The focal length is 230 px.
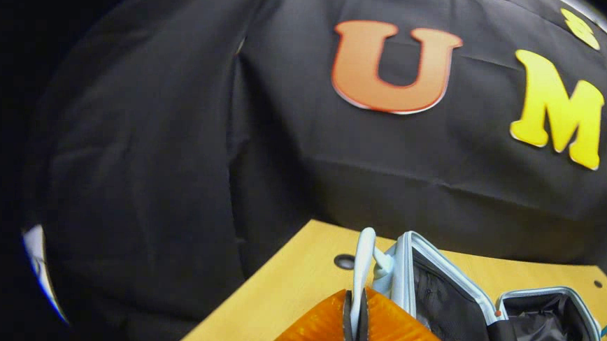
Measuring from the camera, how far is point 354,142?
0.471 meters

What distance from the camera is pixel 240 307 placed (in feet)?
0.870

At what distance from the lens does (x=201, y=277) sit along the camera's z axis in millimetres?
514

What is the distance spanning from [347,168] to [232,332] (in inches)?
16.59

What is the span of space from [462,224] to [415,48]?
0.476 metres

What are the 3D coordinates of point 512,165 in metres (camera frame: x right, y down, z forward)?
(0.439, -0.031, 0.321)

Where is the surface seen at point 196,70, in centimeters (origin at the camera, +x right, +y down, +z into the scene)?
(-27.7, -27.5, 44.4)

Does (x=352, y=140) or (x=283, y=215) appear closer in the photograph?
(x=352, y=140)

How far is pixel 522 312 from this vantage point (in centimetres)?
15.4

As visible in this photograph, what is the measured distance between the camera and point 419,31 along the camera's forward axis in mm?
369

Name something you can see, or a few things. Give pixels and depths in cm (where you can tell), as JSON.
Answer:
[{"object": "raised lid", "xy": [430, 284]}, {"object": "small pale-blue suitcase", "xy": [545, 333]}, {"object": "wooden table", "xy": [275, 291], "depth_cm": 31.1}]

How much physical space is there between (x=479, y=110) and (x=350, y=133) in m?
0.294

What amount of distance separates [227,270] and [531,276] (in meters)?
0.815

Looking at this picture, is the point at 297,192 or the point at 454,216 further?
the point at 297,192

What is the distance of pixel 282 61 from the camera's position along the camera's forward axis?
47.4 cm

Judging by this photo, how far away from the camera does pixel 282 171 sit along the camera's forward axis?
54.2cm

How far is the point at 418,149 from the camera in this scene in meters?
0.416
